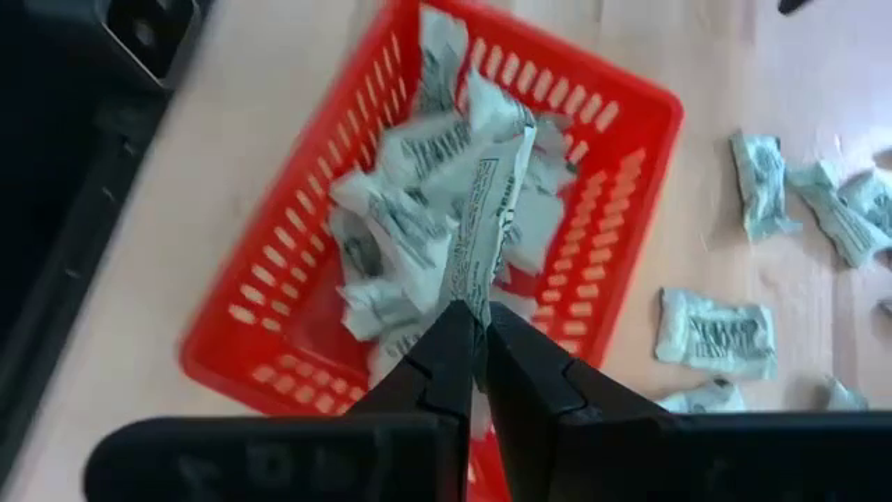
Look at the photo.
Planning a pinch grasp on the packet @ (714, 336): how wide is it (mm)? about 30 mm
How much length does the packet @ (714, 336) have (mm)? about 50 mm
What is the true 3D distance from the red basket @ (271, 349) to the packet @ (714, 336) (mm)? about 185 mm
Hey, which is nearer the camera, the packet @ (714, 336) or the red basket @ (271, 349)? the red basket
